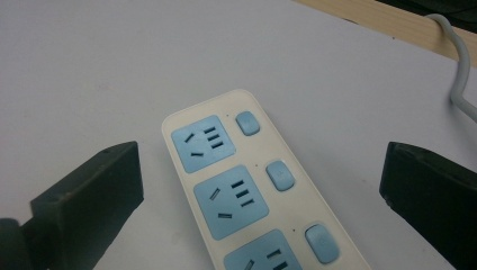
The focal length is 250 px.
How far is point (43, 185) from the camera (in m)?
0.18
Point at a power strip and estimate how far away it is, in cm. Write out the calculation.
Position in the image: (270, 227)
Edge pixels: (203, 237), (303, 169)
Size in the image = √((303 - 203)² + (237 - 169)²) = 121 px
Physical size ≈ 6.9 cm
Distance from the camera = focal length × physical size / size in the image = 250 × 6.9 / 121 = 14.3 cm
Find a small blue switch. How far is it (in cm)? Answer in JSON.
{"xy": [245, 119], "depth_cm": 16.6}
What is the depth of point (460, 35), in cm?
27.3
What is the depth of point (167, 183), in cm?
17.5
